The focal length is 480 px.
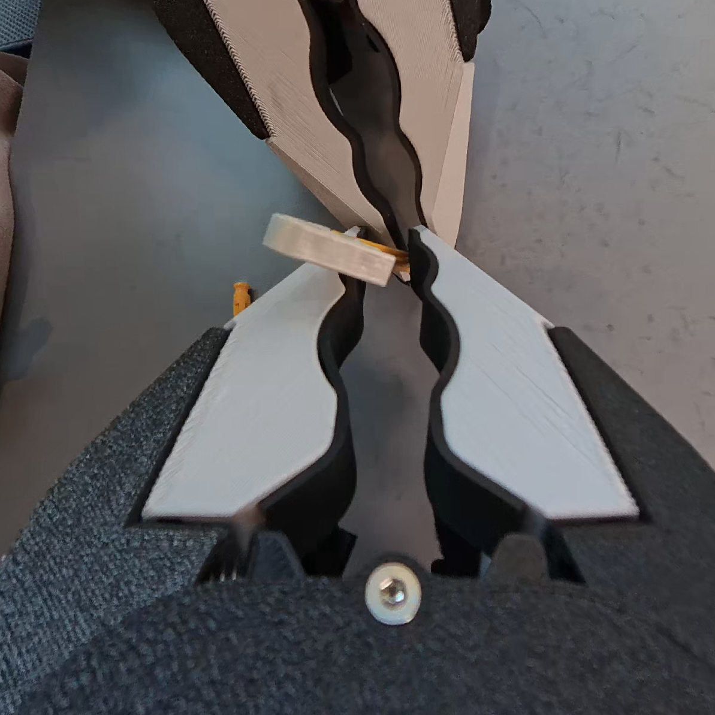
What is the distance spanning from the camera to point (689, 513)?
0.212 feet

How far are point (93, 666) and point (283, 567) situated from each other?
0.76 inches

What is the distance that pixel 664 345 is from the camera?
0.159 metres

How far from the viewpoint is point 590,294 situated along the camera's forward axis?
16.6cm

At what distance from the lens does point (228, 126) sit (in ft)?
0.679

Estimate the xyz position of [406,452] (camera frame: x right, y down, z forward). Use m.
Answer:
(0.018, 0.030, 0.170)

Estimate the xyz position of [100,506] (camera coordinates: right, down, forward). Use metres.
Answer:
(-0.033, 0.019, 0.071)

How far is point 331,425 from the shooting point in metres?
0.079

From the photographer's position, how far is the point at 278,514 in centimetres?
7.0

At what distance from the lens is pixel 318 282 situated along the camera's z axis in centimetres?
10.9

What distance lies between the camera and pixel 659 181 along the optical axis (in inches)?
6.59

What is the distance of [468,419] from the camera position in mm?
78

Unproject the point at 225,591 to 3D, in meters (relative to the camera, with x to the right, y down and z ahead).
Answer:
(-0.014, 0.024, 0.058)
